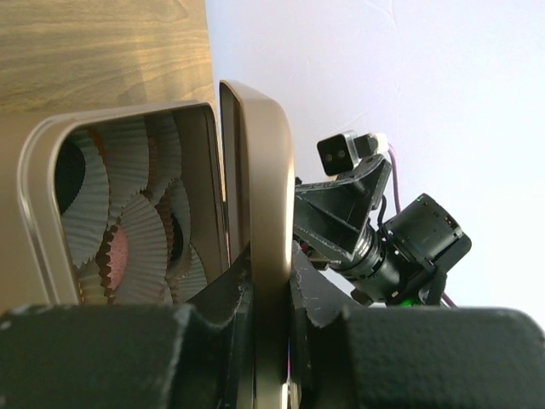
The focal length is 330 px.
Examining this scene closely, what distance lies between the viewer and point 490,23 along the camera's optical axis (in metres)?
0.477

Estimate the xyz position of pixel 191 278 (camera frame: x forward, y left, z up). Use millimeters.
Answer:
(299, 76, -64)

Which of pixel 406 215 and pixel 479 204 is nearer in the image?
pixel 406 215

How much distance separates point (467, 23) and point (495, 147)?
0.674 ft

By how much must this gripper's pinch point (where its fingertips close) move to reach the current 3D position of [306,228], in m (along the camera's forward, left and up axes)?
(0.096, -0.024, 0.002)

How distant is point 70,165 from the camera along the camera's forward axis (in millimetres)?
145

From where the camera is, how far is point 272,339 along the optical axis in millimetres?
100

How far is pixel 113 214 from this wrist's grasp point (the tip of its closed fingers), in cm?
9.3

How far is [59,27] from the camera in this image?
0.169 m

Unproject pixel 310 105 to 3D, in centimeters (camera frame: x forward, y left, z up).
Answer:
(54.0, -5.7, 16.6)

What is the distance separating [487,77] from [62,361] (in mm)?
629

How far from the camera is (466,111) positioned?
53.2 cm

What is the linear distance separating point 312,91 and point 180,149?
326 mm

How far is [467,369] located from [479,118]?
61.6 centimetres

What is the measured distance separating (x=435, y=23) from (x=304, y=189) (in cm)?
40.1

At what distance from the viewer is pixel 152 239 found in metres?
0.234

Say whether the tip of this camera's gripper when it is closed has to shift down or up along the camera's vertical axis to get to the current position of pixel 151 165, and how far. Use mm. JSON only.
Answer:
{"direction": "up", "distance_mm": 45}

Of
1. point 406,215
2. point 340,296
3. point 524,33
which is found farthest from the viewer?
point 524,33

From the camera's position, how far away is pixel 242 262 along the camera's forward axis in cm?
11.1

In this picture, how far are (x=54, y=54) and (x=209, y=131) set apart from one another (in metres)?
0.115

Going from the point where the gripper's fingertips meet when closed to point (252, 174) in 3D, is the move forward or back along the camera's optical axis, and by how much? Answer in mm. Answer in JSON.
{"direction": "back", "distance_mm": 59}

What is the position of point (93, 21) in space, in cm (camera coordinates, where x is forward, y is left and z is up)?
(19.8, 10.9, 11.1)

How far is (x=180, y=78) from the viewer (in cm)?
34.5

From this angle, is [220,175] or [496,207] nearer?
[220,175]

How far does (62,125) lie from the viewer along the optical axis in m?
0.104

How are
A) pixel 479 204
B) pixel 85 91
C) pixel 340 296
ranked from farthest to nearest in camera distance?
1. pixel 479 204
2. pixel 85 91
3. pixel 340 296

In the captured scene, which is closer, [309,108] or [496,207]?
[309,108]
